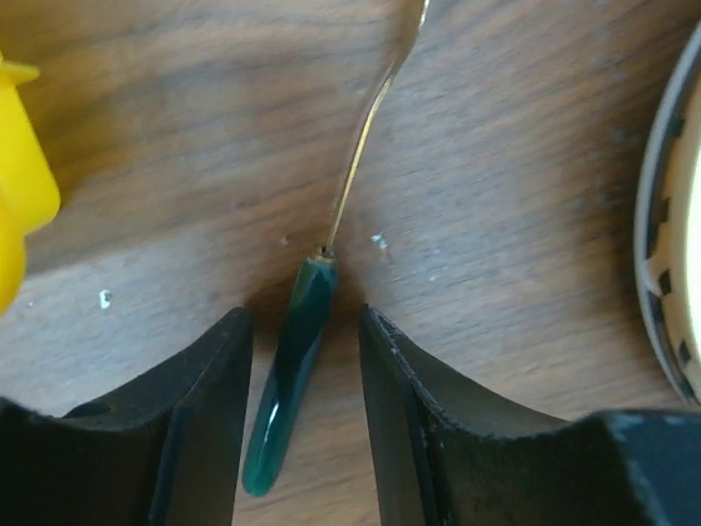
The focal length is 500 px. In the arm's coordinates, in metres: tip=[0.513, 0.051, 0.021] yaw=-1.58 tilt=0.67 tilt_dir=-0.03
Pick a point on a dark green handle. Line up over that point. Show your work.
Dark green handle: at (312, 298)
Where the gripper would land: (304, 318)
Offset right in the picture ~ 0.002 m
Offset up in the picture ~ 0.008 m
Picture right, in the arm's axes = (cos(yaw), sin(yaw)) = (cos(-1.58), sin(-1.58)) = (-0.009, -1.000)
Picture up, in the arm's axes = (-sin(yaw), cos(yaw)) = (1.000, -0.009)
Move = offset right * picture right + offset up * picture up = 0.002 * (-0.009, -1.000) + 0.008 * (1.000, -0.009) = (0.008, -0.002) m
Goal = tip + move = (0.513, 0.051) + (0.008, -0.002) = (0.521, 0.049) m
Distance to move = sqrt(0.008**2 + (-0.002)**2) = 0.008 m
Lined up already (within 0.02 m)? 0.008 < 0.02, so yes
